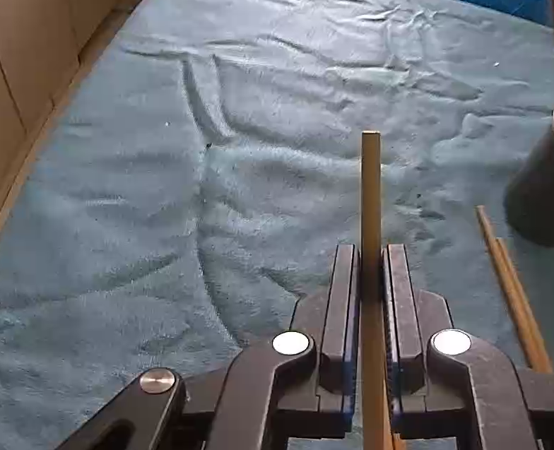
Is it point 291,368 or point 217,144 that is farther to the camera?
point 217,144

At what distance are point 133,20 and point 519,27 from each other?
502 mm

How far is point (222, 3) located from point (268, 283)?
331mm

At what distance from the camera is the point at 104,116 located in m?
0.342

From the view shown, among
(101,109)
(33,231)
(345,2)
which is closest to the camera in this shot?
(33,231)

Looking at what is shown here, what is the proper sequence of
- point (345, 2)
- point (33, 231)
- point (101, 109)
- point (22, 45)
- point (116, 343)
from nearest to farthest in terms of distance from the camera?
1. point (116, 343)
2. point (33, 231)
3. point (101, 109)
4. point (345, 2)
5. point (22, 45)

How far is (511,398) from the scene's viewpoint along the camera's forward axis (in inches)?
2.45

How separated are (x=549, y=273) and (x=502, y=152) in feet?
0.419

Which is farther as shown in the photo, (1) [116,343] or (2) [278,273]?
(2) [278,273]

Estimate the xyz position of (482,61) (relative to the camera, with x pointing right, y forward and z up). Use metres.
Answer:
(0.232, 0.431, 0.184)

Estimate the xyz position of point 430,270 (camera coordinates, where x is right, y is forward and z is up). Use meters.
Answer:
(0.107, 0.294, -0.035)

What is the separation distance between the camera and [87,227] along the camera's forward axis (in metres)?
0.289

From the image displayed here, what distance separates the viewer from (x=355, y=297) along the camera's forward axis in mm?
98

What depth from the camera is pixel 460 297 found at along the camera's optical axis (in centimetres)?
28.4

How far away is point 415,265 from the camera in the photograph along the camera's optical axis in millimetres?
296

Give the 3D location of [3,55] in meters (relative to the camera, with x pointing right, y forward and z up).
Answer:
(-0.765, 0.937, 0.394)

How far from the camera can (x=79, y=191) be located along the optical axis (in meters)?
0.302

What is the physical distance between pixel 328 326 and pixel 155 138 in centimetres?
28.4

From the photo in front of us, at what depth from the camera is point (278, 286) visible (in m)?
0.281

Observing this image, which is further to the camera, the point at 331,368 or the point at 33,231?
the point at 33,231

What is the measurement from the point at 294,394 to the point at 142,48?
397mm

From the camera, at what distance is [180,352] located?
0.253 m

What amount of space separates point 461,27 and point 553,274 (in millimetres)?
340
